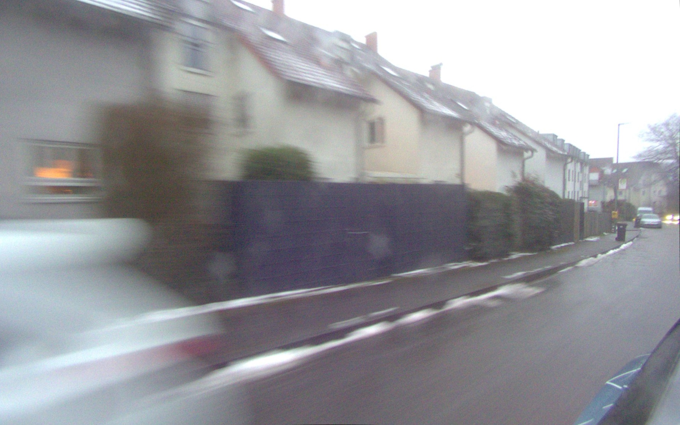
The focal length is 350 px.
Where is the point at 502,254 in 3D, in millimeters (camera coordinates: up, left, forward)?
(-1309, -4973, 10474)

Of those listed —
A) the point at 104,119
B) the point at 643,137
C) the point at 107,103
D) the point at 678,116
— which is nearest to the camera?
the point at 104,119

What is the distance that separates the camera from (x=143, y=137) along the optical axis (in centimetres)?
459

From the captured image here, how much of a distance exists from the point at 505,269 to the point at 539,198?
4961 millimetres

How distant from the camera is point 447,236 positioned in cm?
845

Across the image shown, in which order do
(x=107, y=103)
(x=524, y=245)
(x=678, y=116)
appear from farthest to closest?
(x=678, y=116) → (x=524, y=245) → (x=107, y=103)

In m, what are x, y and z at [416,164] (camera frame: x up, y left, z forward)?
(1.70, -3.25, 14.04)

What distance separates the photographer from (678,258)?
11.7 m

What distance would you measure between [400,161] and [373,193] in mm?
8286

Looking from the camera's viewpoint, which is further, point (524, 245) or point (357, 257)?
point (524, 245)

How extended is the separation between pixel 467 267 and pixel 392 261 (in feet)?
7.39

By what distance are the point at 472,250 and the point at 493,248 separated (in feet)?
1.75

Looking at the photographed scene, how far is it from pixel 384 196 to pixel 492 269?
10.8ft

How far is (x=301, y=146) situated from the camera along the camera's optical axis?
908 cm

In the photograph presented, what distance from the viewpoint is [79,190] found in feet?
5.50

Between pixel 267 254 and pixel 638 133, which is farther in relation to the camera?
pixel 638 133

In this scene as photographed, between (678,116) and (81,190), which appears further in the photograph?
(678,116)

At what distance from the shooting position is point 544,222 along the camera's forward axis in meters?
11.7

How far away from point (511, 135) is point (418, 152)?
8.14m

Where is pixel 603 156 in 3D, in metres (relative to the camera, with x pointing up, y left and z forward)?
(10.94, -58.39, 76.49)

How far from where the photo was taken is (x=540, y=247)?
12.0 meters

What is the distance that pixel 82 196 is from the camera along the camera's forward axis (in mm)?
1781

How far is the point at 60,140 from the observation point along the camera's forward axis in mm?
6931
